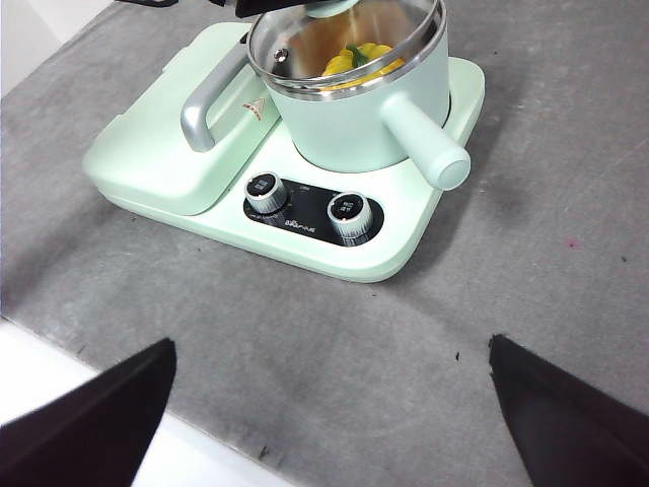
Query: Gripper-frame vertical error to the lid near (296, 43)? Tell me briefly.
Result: Go 88 mm up.
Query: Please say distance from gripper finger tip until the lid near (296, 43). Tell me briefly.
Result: It measures 329 mm.
